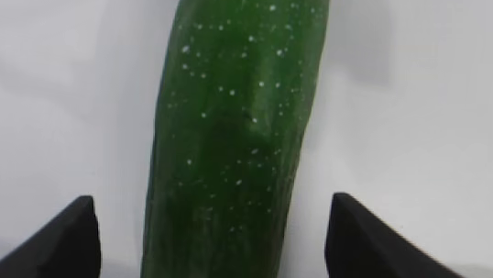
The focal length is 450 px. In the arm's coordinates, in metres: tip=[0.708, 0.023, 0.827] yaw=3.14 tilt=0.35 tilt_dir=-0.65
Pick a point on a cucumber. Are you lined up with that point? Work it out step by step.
Cucumber: pixel (235, 157)
Spot straight below the gripper: (211, 222)
Offset right in the picture ≈ 0.006 m
Offset up in the picture ≈ 0.019 m
Picture right, in the arm's axes = (cos(yaw), sin(yaw)) = (cos(3.14), sin(3.14)) = (-1.000, 0.002)
Picture up, in the arm's axes = (-sin(yaw), cos(yaw)) = (-0.002, -1.000)
Move = offset right × picture right + offset up × picture up = 0.006 × (-1.000, 0.002) + 0.019 × (-0.002, -1.000) = (-0.006, -0.019) m
New position = tip + move = (0.708, 0.023) + (-0.006, -0.019) = (0.702, 0.004) m
Distance to move = √((-0.006)² + (-0.019)²) = 0.01992 m
Lined up (within 0.02 m)? 0.01992 < 0.02, so yes
